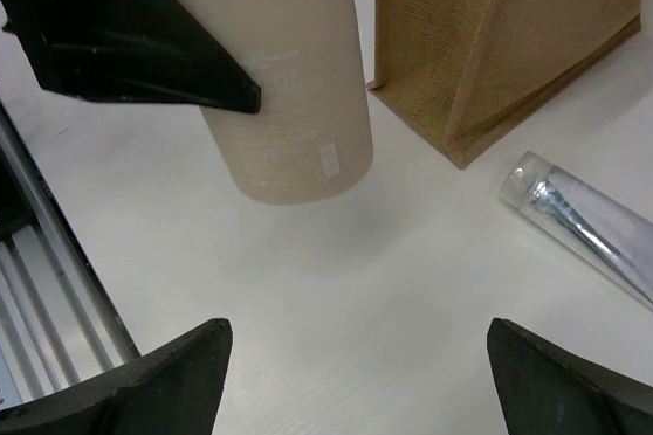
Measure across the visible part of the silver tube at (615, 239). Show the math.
Real span ≈ 5.5 cm
Opposite edges: (597, 267), (633, 213)
Span in the image = √((633 - 597)² + (267 - 213)²) = 65 px
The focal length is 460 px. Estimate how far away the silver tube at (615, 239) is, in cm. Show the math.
Distance from the camera = focal length · real span / span in the image = 460 · 5.5 / 65 = 38.9 cm
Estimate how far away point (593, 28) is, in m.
0.37
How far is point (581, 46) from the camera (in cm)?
38.7
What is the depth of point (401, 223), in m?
0.43
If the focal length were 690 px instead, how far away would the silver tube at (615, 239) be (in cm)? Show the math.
Distance from the camera = focal length · real span / span in the image = 690 · 5.5 / 65 = 58.4 cm
